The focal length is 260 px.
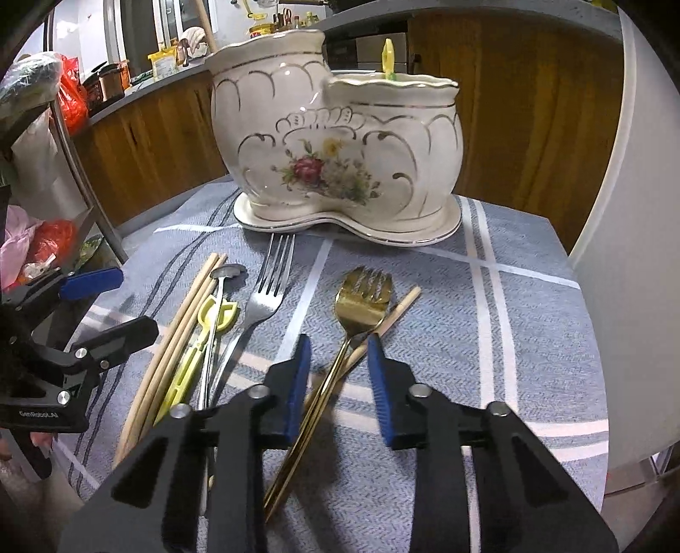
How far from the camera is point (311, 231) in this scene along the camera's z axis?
211mm

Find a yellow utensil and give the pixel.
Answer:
[388,55]

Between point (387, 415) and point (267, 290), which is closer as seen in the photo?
point (387, 415)

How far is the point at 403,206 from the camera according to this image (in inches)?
5.78

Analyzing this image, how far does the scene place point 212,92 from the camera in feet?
0.414

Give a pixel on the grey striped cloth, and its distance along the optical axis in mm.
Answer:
(510, 323), 136 mm

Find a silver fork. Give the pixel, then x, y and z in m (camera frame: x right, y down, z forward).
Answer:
(267, 293), at (-0.046, 0.009, 0.170)

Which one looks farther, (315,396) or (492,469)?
(315,396)

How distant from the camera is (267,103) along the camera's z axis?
120mm

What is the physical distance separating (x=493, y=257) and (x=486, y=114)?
0.990 ft

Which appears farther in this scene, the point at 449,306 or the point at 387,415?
the point at 449,306

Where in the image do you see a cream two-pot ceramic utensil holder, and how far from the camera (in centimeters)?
(335, 153), 13.7 centimeters

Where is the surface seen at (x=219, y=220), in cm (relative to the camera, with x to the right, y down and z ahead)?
(-11.8, -5.9, 23.9)

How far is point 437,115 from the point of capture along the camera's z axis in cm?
11.1

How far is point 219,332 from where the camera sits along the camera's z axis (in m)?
0.150

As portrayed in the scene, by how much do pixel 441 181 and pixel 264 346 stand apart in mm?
141

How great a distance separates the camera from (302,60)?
0.113 meters

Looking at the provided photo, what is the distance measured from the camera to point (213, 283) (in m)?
0.178

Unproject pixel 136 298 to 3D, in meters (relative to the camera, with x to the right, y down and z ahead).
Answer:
(-0.171, 0.017, 0.174)

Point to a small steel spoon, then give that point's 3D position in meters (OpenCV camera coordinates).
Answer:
(225, 272), at (-0.081, -0.005, 0.178)

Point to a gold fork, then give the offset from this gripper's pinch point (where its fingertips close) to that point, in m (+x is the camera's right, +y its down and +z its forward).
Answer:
(361, 297), offset (0.012, -0.027, 0.009)

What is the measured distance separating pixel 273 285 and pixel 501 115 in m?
0.402

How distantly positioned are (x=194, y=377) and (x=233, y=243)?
121 mm
